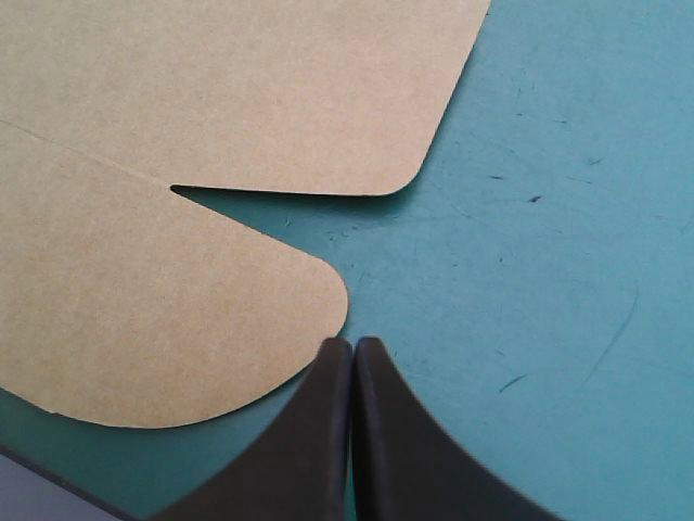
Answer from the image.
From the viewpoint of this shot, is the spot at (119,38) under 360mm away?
yes
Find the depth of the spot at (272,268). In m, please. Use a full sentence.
The camera is separated from the spot at (272,268) by 0.221m.
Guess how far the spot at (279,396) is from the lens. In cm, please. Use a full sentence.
Seen from the camera, the spot at (279,396) lies at a depth of 20.6cm.
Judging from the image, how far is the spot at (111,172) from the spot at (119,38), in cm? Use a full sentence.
The real-world distance between the spot at (111,172) and the spot at (119,38) is approximately 7.1cm.
